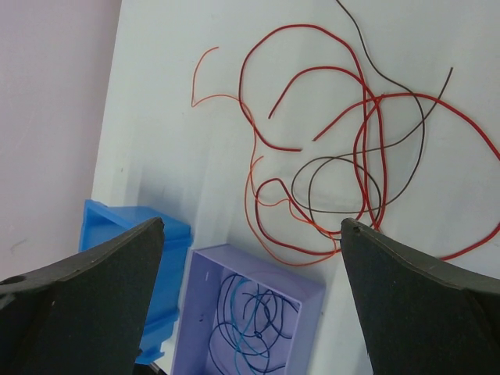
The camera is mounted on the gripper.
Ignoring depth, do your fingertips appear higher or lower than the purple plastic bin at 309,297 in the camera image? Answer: In the camera image, the fingertips appear higher than the purple plastic bin at 309,297.
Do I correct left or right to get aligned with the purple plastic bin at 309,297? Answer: I'd say right.
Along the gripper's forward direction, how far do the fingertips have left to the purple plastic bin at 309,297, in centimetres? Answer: About 3.8 centimetres, forward only.
